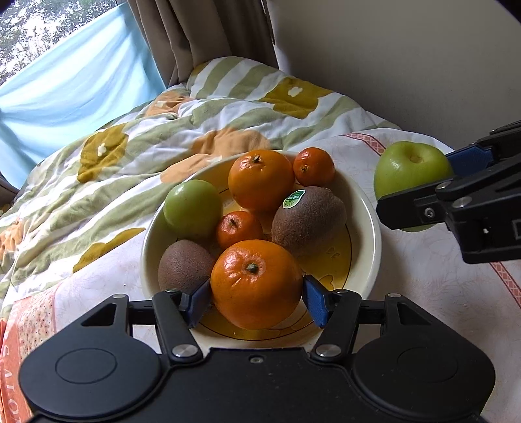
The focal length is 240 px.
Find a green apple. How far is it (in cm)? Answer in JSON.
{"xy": [192, 209], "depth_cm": 19.9}
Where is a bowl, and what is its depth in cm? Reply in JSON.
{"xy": [348, 263], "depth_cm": 18.5}
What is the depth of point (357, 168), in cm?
25.6
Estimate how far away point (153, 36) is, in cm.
75.7
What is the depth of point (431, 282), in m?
0.17
